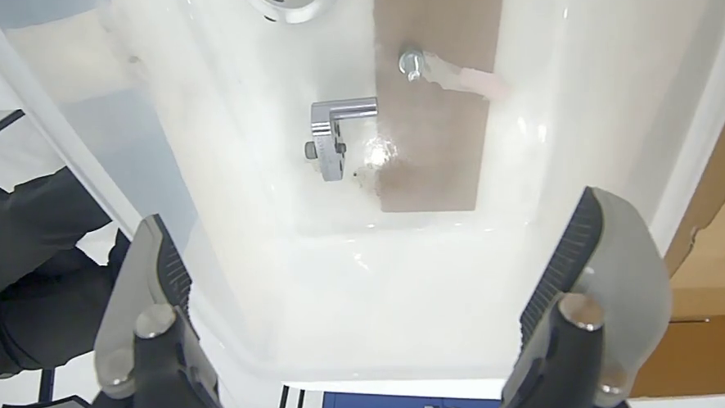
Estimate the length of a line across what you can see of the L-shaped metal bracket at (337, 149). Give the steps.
Real size ~ 5.0 cm
Edges: (333, 181), (345, 99)
Size in the image = sqrt((345 - 333)**2 + (181 - 99)**2) = 83 px
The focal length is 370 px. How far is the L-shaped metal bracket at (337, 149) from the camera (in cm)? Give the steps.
Distance from the camera = focal length * real size / size in the image = 370 * 5.0 / 83 = 22.3 cm
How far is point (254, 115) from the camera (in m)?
0.214
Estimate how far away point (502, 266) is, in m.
0.305
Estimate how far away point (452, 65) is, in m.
0.196
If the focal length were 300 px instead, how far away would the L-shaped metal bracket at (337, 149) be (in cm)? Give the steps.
Distance from the camera = focal length * real size / size in the image = 300 * 5.0 / 83 = 18.1 cm
